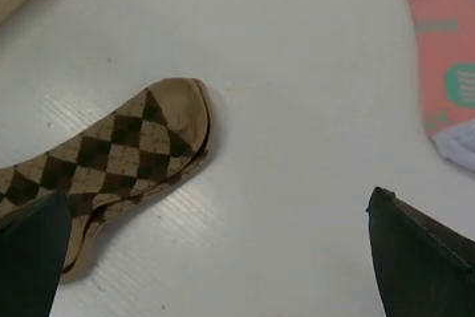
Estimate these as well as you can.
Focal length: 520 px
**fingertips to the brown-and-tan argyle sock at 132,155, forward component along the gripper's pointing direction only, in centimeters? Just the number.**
17.3

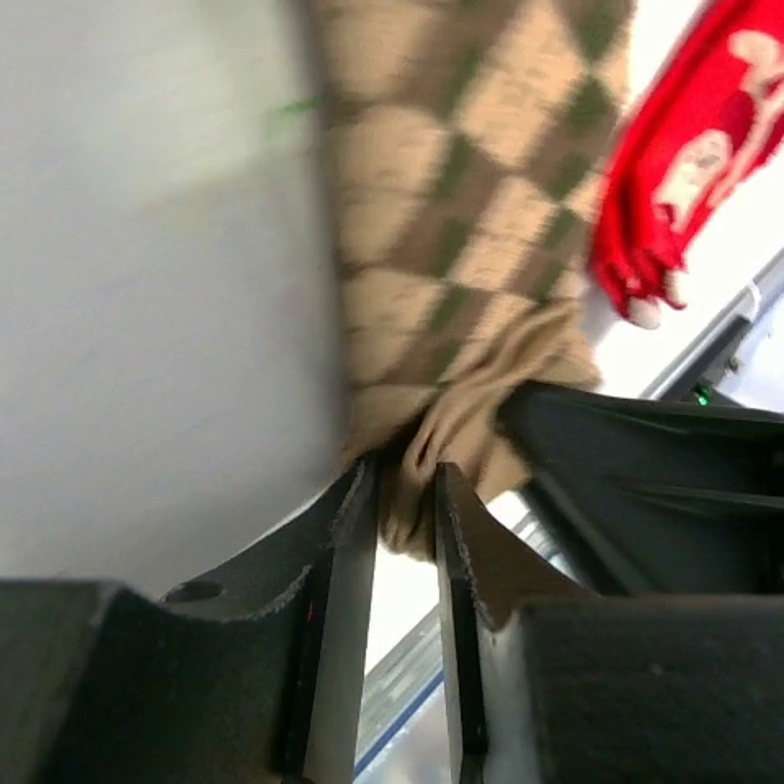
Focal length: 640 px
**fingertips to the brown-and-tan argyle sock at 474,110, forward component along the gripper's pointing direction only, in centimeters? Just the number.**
2.0

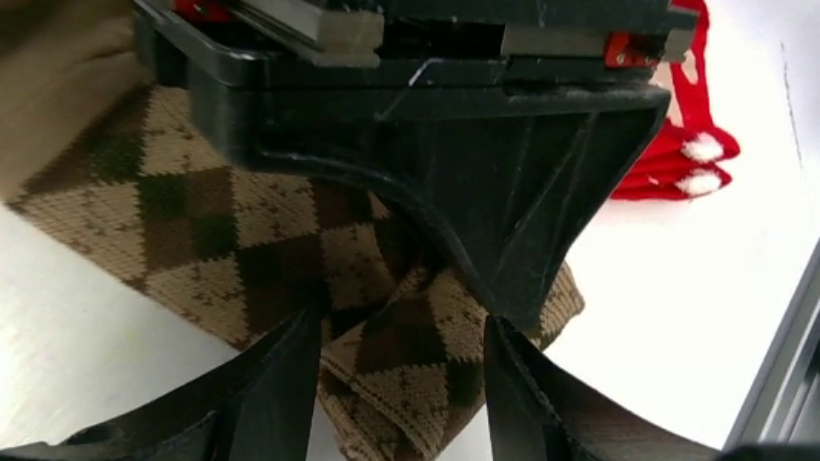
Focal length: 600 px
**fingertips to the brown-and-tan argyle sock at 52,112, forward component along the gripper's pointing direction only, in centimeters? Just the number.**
3.7

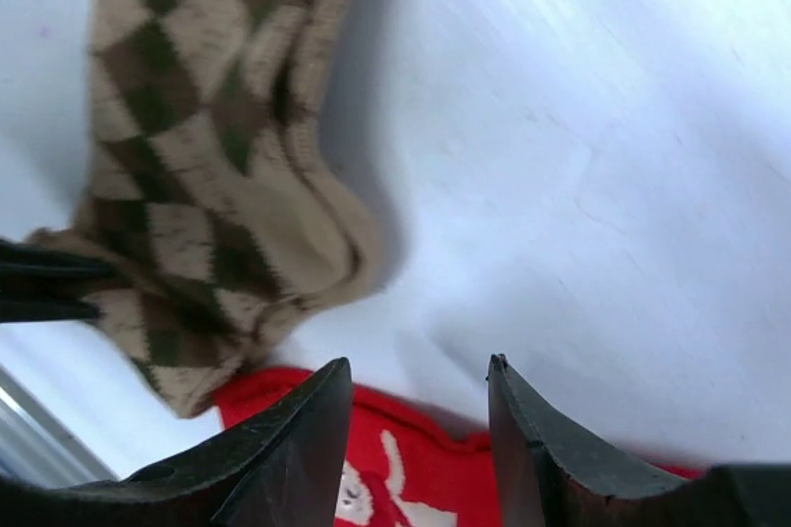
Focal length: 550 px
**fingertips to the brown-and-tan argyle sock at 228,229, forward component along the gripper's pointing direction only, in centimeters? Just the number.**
4.4

